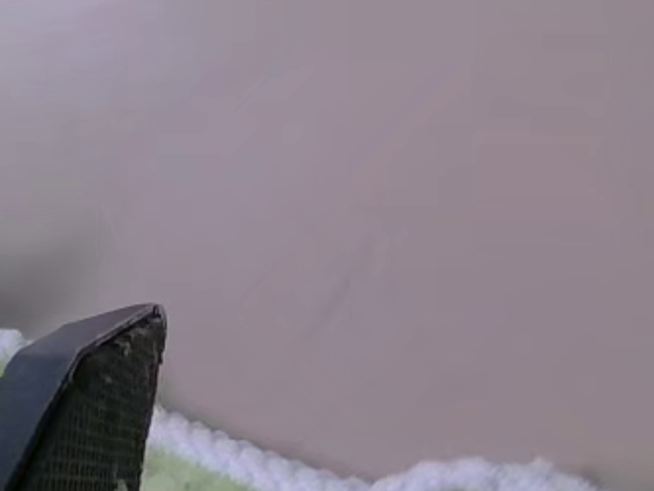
**Question:** What's nearer the camera in this picture, pixel (362, 317) or pixel (52, 266)?
**Answer:** pixel (362, 317)

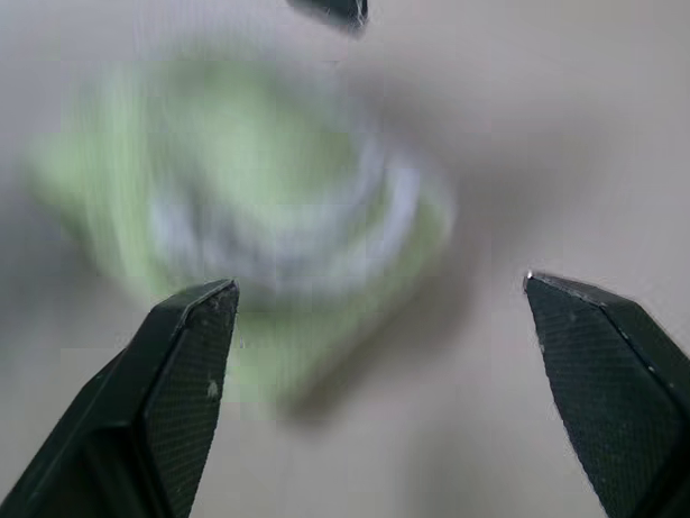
**Question:** What's nearer the camera in this picture, pixel (190, 421) or pixel (537, 317)?
**Answer:** pixel (190, 421)

